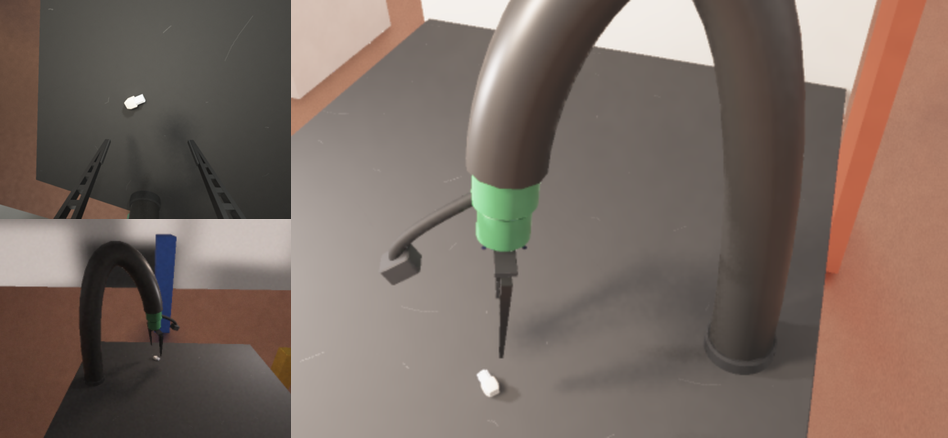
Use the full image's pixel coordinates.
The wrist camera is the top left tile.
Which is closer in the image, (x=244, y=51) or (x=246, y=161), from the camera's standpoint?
(x=244, y=51)

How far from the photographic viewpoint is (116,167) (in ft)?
0.871

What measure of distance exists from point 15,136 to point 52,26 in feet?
7.659

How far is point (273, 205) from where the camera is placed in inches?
11.27

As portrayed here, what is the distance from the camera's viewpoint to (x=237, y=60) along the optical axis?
0.148m

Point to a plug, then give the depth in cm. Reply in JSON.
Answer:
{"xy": [134, 102], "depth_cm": 17.1}

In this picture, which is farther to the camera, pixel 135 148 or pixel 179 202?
pixel 179 202

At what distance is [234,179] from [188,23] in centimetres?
33.4

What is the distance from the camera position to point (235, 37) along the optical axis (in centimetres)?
13.7

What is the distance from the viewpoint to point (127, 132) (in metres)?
0.216

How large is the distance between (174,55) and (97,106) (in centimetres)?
15.3

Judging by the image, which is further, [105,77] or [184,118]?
[184,118]

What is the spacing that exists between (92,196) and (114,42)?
16.84 inches

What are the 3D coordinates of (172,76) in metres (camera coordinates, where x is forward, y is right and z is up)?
(0.163, 0.041, 0.050)

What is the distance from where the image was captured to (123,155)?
245 millimetres

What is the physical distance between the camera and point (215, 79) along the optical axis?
160 millimetres

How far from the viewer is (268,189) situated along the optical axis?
0.260 meters

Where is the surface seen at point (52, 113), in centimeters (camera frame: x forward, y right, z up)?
(20.9, -18.2, -0.8)
